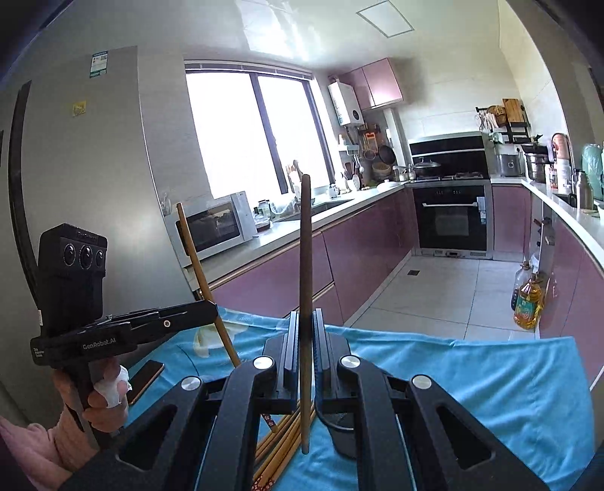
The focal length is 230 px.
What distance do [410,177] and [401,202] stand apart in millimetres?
463

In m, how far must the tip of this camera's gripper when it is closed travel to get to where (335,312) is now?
1.312

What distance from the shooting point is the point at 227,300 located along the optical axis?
34.53 inches

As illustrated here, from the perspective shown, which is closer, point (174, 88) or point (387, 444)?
point (387, 444)

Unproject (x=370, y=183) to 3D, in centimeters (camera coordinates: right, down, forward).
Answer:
(78.3, -90.6, 252.3)

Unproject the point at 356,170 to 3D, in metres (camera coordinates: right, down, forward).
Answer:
(0.580, -0.988, 2.330)

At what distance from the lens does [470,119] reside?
1.670m

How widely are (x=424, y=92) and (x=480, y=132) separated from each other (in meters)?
0.794

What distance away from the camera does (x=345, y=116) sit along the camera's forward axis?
7.074ft

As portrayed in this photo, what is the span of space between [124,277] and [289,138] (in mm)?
1944

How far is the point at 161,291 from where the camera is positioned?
612mm

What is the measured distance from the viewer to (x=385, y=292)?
1890mm

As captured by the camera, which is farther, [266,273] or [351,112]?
[351,112]

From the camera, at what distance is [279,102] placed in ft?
6.110

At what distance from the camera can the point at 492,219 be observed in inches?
62.34

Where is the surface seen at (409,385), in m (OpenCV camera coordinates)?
(0.035, 0.041, 0.063)

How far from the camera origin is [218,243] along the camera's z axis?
1035mm

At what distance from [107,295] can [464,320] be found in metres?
1.842

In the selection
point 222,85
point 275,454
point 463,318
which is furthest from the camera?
point 222,85

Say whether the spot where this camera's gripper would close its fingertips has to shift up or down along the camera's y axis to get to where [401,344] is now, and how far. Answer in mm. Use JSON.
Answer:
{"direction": "down", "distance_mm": 109}

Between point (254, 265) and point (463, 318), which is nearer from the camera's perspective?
point (254, 265)

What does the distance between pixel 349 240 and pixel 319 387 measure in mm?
1440

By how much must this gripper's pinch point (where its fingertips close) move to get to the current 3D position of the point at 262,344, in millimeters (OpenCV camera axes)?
(-89, 144, 347)

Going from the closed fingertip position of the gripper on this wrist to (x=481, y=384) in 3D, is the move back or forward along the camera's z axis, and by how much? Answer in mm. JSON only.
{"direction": "forward", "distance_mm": 95}

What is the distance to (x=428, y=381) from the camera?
6.3 centimetres

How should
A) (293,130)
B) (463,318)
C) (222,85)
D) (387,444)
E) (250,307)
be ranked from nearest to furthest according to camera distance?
(387,444) < (250,307) < (463,318) < (222,85) < (293,130)

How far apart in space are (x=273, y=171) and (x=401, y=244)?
1.390 meters
